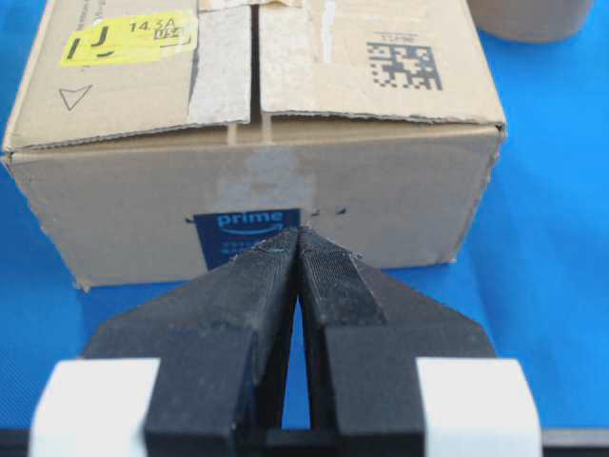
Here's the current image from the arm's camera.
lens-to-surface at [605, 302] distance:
30.6 centimetres
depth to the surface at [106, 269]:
29.3 centimetres
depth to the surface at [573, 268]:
31.8 centimetres
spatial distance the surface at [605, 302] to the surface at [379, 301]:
26.4 centimetres
